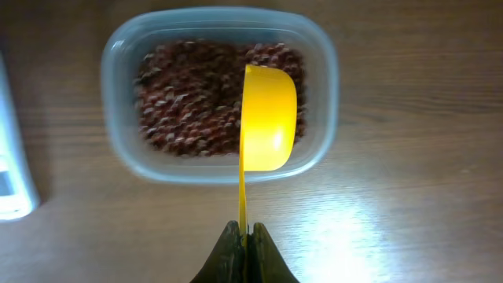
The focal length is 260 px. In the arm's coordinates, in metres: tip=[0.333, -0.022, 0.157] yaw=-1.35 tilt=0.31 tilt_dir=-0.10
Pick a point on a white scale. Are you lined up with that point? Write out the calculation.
White scale: pixel (18, 193)
Spot straight below the gripper: (233, 154)
Gap right in the picture ≈ -0.196 m
Gap up in the picture ≈ -0.031 m
Picture right, in the arm's axes = (cos(yaw), sin(yaw)) = (cos(-1.35), sin(-1.35)) = (0.219, -0.976)
Picture up, in the arm's axes = (-sin(yaw), cos(yaw)) = (0.976, 0.219)
Move = gap right * picture right + gap up * picture up = -0.196 * (0.219, -0.976) + (-0.031) * (0.976, 0.219) = (-0.073, 0.185) m
Goal = tip + move = (0.333, -0.022) + (-0.073, 0.185) = (0.260, 0.163) m
Distance to move = sqrt((-0.073)^2 + 0.185^2) = 0.199 m
Lined up (within 0.02 m)? 0.199 >= 0.02, so no
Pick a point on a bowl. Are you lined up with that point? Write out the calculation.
Bowl: pixel (233, 24)
Spot straight below the gripper: (233, 154)
Gap right in the picture ≈ 0.000 m
Gap up in the picture ≈ 0.124 m
Picture right, in the arm's axes = (cos(yaw), sin(yaw)) = (cos(-1.35), sin(-1.35)) = (0.219, -0.976)
Picture up, in the arm's axes = (-sin(yaw), cos(yaw)) = (0.976, 0.219)
Move = gap right * picture right + gap up * picture up = 0.000 * (0.219, -0.976) + 0.124 * (0.976, 0.219) = (0.121, 0.027) m
Goal = tip + move = (0.333, -0.022) + (0.121, 0.027) = (0.454, 0.005) m
Distance to move = sqrt(0.121^2 + 0.027^2) = 0.124 m
Lined up (within 0.02 m)? 0.124 >= 0.02, so no
